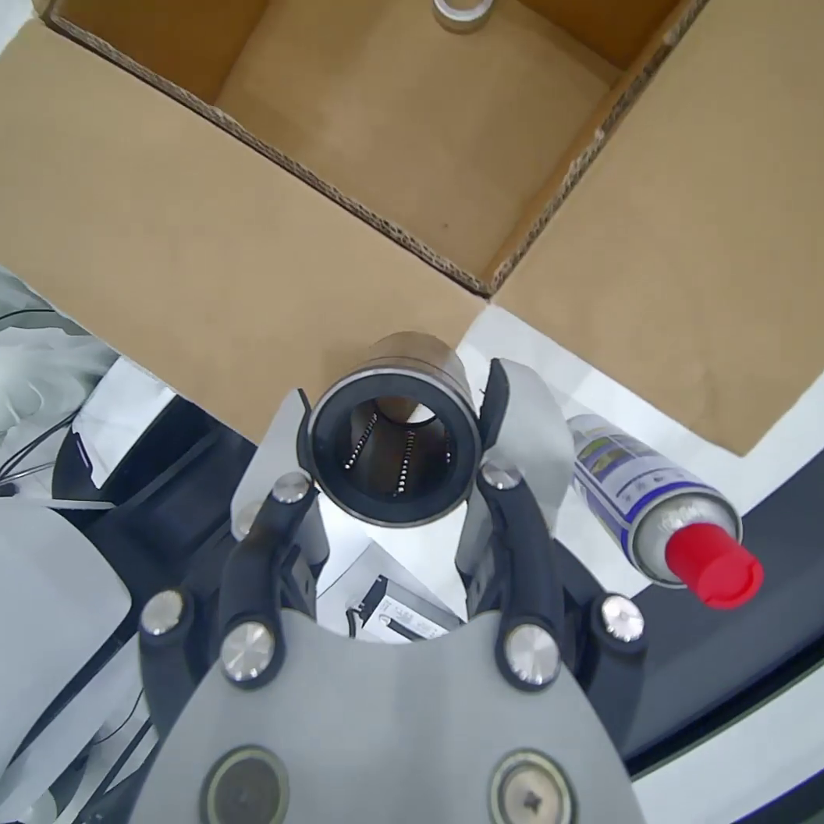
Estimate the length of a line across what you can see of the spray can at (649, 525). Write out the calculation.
Actual size ≈ 6.5 cm
Edges: (628, 560), (685, 469)
Size in the image = √((685 − 628)² + (560 − 469)²) = 107 px
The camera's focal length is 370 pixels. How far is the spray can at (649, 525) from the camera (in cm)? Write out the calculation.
Distance from the camera = focal length × actual size / size in the image = 370 × 6.5 / 107 = 22.5 cm
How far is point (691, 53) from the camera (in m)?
0.152
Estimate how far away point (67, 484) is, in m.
0.726
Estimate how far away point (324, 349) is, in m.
0.193
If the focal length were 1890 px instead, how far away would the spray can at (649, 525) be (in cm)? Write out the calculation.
Distance from the camera = focal length × actual size / size in the image = 1890 × 6.5 / 107 = 114.8 cm
